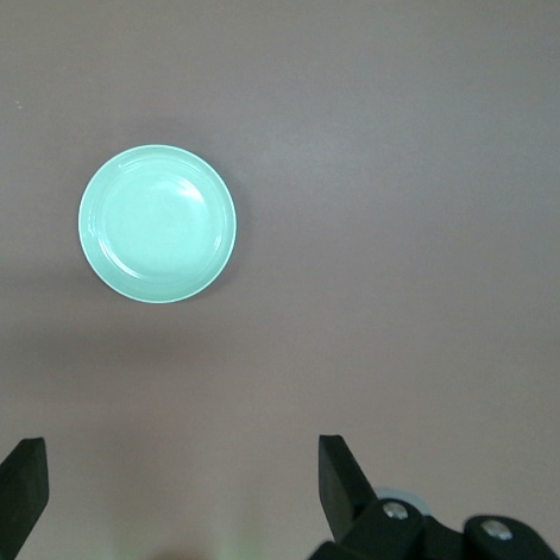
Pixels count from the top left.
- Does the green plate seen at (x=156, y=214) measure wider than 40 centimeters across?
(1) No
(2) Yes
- (1) No
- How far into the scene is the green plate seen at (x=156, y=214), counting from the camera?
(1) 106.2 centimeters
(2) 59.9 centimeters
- (2) 59.9 centimeters
